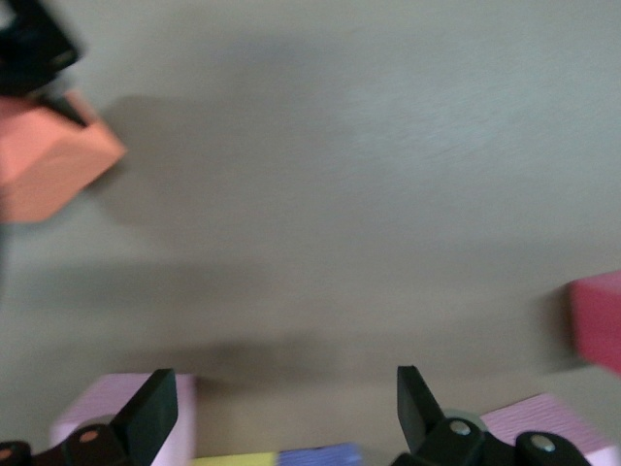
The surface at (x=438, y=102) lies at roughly 257 mm from the camera.
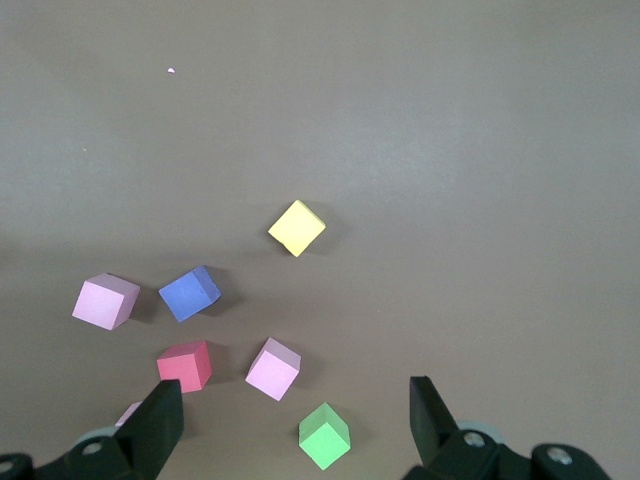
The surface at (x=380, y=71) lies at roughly 591 mm from the camera.
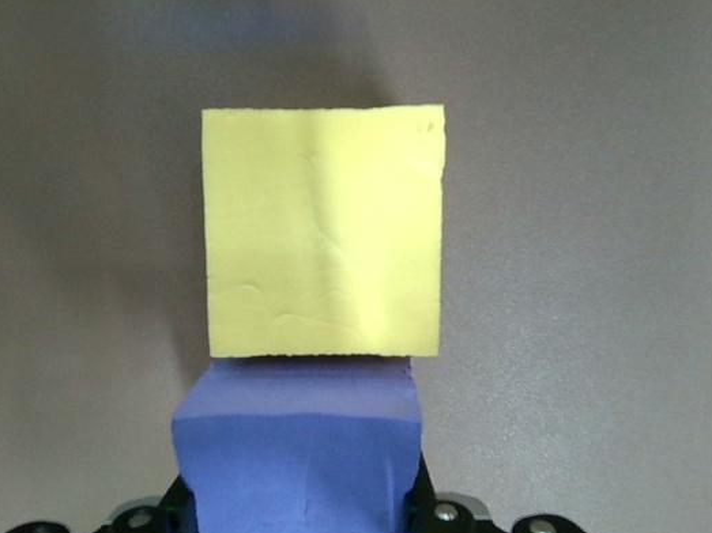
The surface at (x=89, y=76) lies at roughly 185 mm from the camera.
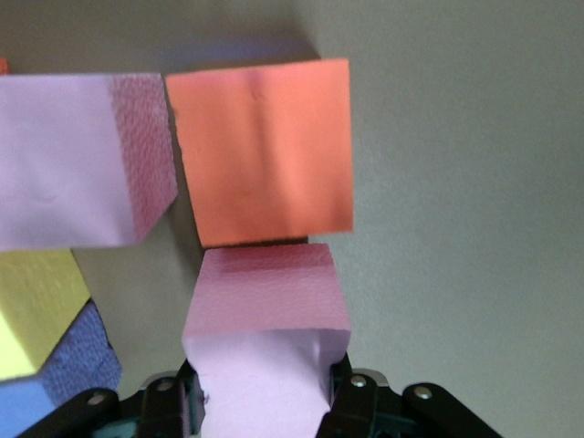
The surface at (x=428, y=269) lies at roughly 217 mm from the camera.
